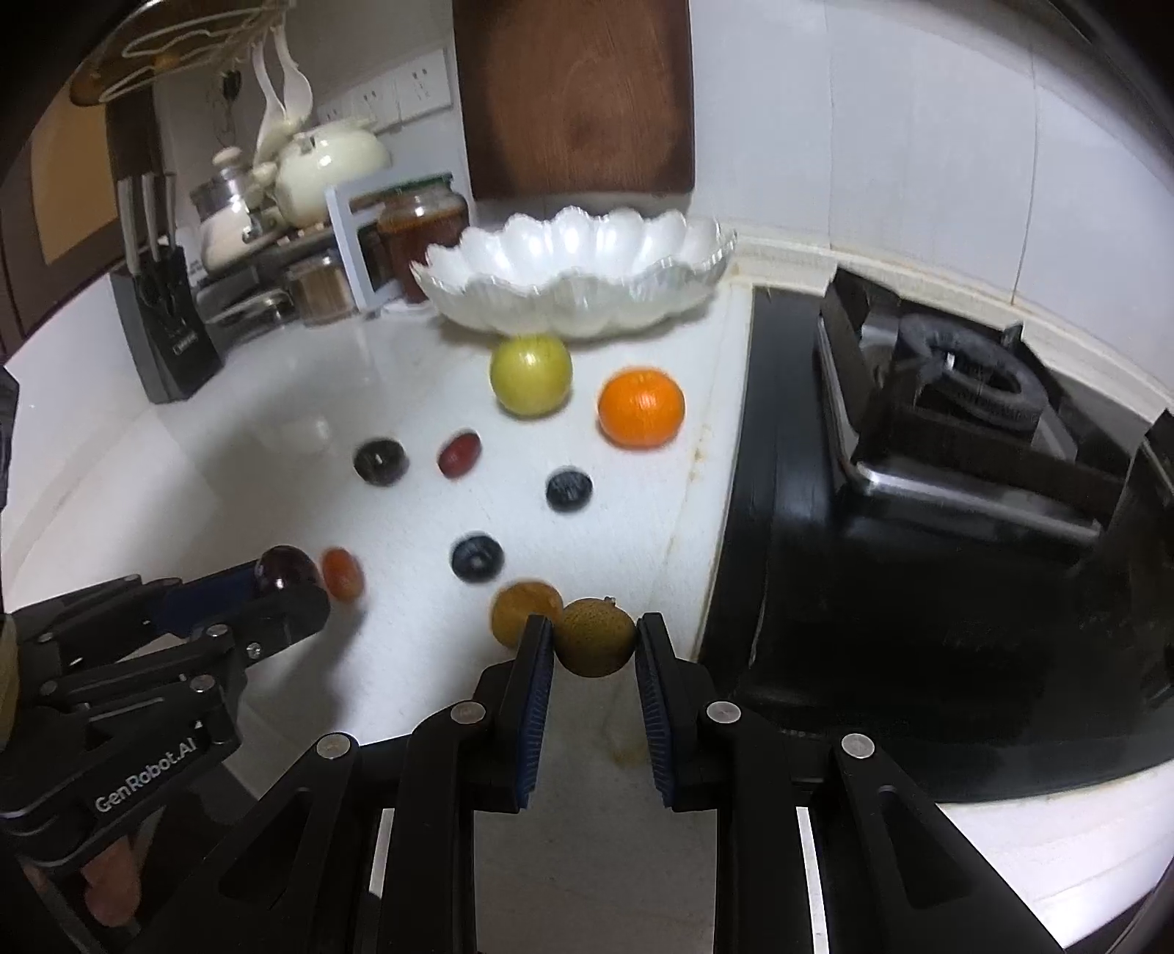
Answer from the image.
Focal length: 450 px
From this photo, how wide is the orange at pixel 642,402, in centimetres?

My estimate is 4.4 cm.

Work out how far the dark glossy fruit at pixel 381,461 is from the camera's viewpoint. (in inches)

Depth: 8.7 in.

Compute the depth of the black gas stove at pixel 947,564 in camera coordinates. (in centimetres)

Close to 15.8 cm.

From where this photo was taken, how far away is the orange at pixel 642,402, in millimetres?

Its depth is about 215 mm.

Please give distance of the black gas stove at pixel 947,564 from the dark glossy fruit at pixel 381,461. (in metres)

Roughly 0.284 m.

